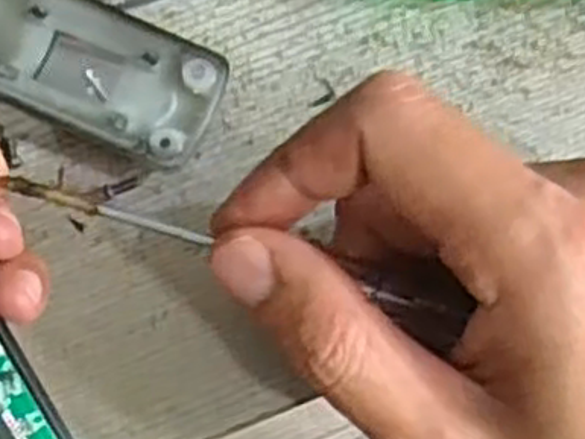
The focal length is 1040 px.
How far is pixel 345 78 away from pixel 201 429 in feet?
0.338

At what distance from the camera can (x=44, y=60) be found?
11.40 inches

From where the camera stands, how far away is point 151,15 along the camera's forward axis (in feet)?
0.966

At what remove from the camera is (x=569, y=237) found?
19.0 cm

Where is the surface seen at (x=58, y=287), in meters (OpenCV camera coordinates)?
(-0.062, 0.019, 0.278)

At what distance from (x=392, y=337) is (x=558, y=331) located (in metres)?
0.037

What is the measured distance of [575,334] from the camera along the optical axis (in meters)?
0.191

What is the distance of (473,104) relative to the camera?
0.286 meters

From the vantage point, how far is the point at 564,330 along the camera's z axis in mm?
191

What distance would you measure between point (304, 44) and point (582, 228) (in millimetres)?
123

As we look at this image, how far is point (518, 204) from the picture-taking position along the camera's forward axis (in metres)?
0.193

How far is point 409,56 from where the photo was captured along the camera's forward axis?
0.290m

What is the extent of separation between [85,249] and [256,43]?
7.4cm

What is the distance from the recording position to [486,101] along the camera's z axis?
0.937 ft

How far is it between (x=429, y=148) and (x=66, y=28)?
13.3cm

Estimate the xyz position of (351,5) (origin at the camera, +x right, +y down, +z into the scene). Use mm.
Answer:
(17, -59, 293)

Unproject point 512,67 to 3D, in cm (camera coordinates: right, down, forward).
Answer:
(6.0, -4.1, 28.7)
